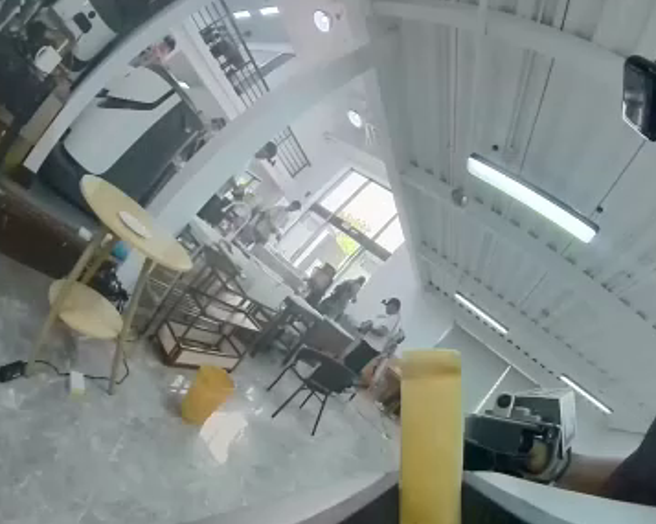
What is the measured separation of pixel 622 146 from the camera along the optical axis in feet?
2.884

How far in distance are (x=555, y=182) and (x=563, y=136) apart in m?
0.363

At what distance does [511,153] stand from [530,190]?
0.389m

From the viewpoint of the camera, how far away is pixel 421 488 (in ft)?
0.235

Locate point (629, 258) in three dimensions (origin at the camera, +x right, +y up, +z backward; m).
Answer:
(1.940, 0.156, -1.163)

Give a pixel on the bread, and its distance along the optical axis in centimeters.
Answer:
(432, 501), 6.8 centimeters

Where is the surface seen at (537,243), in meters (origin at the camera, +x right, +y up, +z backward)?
(1.650, 0.232, -1.851)

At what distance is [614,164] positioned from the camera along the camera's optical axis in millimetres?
970

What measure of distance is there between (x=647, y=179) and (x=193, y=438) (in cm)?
263.4

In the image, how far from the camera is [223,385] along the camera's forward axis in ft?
4.450

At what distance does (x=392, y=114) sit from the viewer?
85.01 inches

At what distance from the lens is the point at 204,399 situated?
127.0cm

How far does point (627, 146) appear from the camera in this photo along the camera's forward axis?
850 mm

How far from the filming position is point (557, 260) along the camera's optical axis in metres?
1.732

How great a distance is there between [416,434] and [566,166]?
1.926 meters

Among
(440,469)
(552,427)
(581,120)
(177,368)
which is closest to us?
(440,469)

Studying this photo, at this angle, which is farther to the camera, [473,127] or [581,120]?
[473,127]

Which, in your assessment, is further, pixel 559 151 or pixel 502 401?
pixel 559 151
